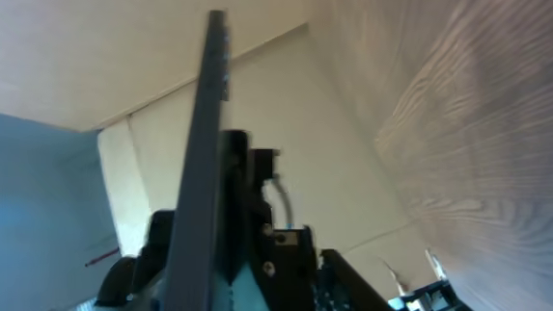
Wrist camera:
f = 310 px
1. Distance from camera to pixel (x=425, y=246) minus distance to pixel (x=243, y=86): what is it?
Roughly -0.133 m.
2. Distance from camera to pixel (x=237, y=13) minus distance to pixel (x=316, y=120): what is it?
Roughly -0.172 m.
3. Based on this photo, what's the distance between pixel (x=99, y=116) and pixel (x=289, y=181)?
That's roughly 0.590 m.
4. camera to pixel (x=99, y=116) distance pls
It's roughly 0.910 m from the lens.
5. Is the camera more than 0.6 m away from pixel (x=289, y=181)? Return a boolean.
True
